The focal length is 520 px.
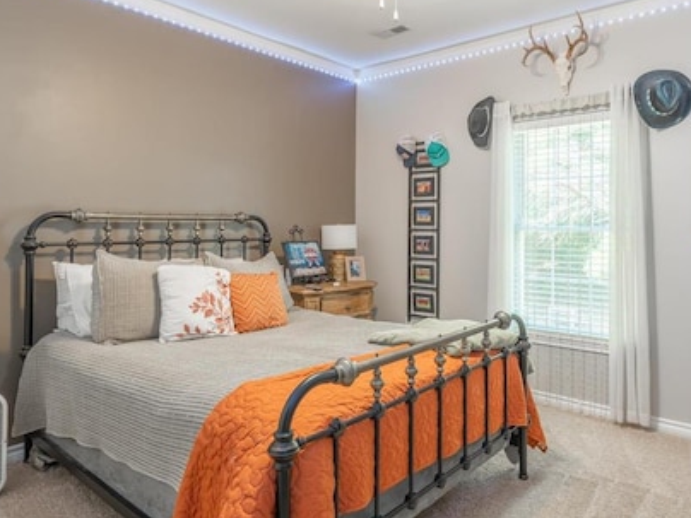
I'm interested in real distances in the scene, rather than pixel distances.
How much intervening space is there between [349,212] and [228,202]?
1.31 m

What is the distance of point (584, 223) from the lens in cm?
351

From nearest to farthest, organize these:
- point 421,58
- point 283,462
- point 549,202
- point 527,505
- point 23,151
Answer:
point 283,462, point 527,505, point 23,151, point 549,202, point 421,58

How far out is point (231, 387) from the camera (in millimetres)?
1959

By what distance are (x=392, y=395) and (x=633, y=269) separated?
216 cm

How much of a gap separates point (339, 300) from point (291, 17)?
6.98 feet

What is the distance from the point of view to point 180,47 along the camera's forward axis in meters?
3.58

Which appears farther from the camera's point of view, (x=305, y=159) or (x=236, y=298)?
(x=305, y=159)

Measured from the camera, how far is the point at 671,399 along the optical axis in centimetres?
320

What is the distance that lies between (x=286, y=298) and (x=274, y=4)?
1.99 meters

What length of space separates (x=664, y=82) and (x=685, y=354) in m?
1.70

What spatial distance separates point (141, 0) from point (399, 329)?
8.65ft

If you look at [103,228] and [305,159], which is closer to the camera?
[103,228]

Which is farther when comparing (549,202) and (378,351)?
(549,202)

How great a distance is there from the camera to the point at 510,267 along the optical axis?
3.82 m

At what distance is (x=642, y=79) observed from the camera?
3.14m

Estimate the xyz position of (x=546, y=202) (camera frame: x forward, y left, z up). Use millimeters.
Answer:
(3679, -1467, 414)

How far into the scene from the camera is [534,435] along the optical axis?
267 cm

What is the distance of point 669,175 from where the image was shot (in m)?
3.13

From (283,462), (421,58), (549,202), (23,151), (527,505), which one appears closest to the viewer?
(283,462)

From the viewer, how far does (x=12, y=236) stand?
2.94 metres

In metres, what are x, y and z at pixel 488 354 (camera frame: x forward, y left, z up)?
(2.40, -0.67, -0.44)

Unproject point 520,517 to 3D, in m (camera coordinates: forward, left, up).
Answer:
(2.32, -0.78, -1.14)
